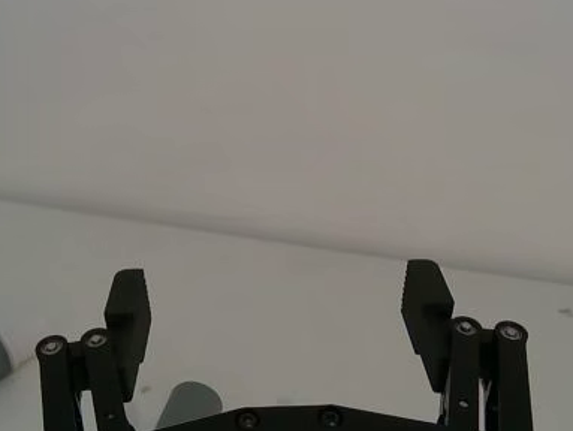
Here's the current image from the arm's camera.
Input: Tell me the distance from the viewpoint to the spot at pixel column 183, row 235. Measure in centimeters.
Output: That's 46.4 cm.
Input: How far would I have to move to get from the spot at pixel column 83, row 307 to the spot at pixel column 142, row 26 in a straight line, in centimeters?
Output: ~20.0 cm
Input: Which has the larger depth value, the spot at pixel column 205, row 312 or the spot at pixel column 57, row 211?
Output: The spot at pixel column 57, row 211 is farther.
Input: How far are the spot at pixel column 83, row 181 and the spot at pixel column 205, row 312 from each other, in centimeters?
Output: About 17.3 cm, straight-line.
